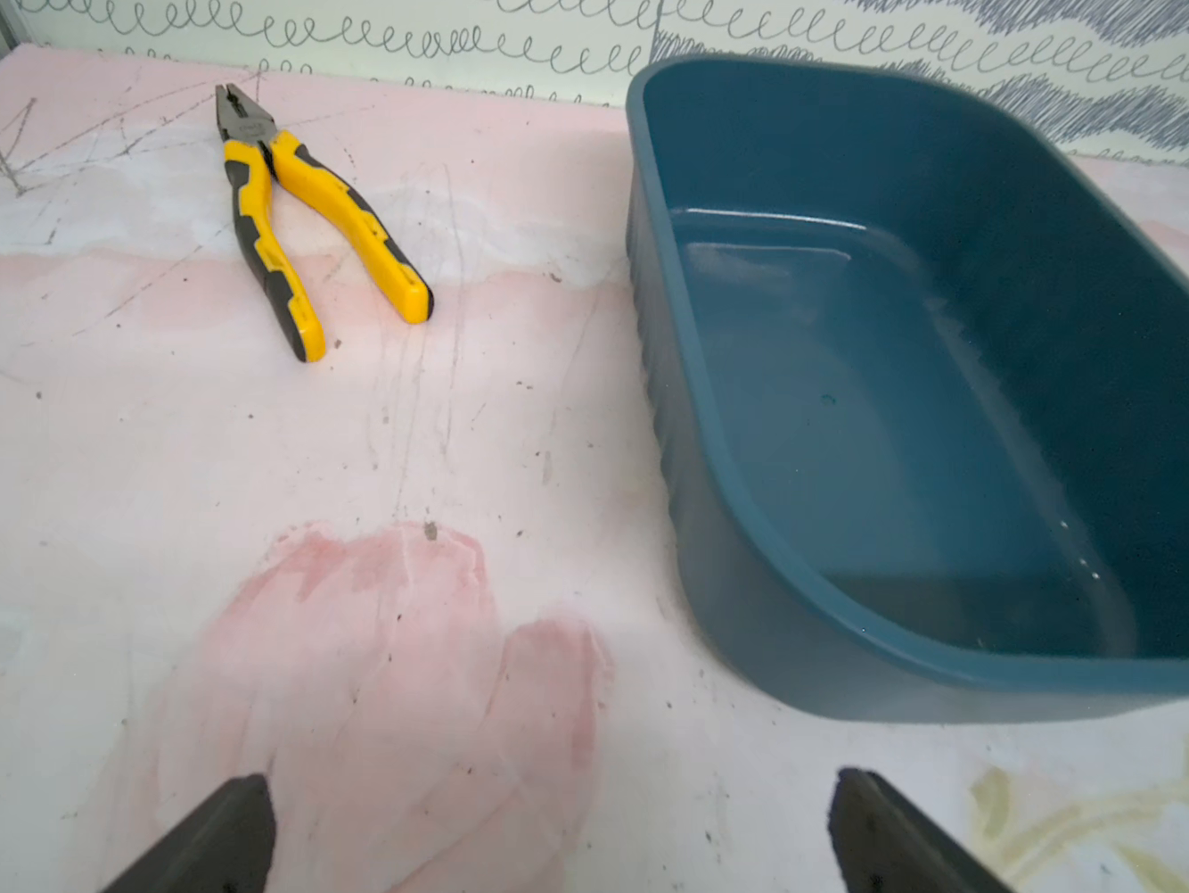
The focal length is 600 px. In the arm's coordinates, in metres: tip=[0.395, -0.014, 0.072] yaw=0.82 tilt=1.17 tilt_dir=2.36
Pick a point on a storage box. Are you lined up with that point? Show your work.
Storage box: pixel (753, 597)
Going straight down, the gripper lands at: (538, 869)
Offset right in the image ≈ 0.043 m
Offset up in the image ≈ 0.040 m
Image right, in the arm's axes = (cos(yaw), sin(yaw)) = (cos(0.82), sin(0.82)) = (0.682, 0.731)
Image up, in the arm's axes = (-sin(yaw), cos(yaw)) = (-0.731, 0.682)
Move = offset right × image right + offset up × image up = 0.043 × (0.682, 0.731) + 0.040 × (-0.731, 0.682) = (0.000, 0.059) m
Goal = tip + move = (0.395, -0.014) + (0.000, 0.059) = (0.395, 0.045) m
Distance to move = √(0.000² + 0.059²) = 0.059 m
Lined up (within 0.02 m)? 0.059 ≥ 0.02, so no
